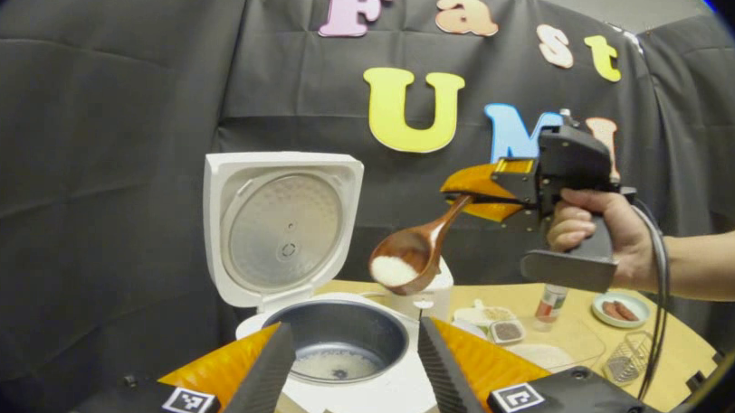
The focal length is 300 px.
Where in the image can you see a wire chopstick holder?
(623, 360)

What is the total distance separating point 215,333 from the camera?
2.814ft

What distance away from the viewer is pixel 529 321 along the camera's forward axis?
62.2 centimetres

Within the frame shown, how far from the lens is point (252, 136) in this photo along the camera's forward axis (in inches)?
35.59

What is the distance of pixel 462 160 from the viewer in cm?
93.4

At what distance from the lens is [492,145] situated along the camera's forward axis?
3.049 ft

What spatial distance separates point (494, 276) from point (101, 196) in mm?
1268

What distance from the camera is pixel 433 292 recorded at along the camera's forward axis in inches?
21.21

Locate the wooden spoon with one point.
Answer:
(414, 257)

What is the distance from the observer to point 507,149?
926mm

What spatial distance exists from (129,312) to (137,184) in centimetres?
41.1

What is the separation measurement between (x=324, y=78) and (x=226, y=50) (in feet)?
1.315

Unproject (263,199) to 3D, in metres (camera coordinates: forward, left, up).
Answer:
(0.351, 0.132, 0.010)

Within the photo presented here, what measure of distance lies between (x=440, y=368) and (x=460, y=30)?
119.0 centimetres

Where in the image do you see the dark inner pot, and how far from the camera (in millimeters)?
(345, 339), 474 millimeters

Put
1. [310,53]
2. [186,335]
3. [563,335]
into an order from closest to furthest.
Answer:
[563,335] → [186,335] → [310,53]

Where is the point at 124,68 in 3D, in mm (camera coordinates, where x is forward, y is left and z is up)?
(472, 640, 419)

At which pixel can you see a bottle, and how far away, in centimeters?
(550, 303), 55.2 centimeters

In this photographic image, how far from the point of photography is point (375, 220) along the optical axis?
951 millimetres

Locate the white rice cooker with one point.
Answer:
[348, 405]

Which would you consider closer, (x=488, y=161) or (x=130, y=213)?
(x=130, y=213)

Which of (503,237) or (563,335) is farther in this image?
(503,237)
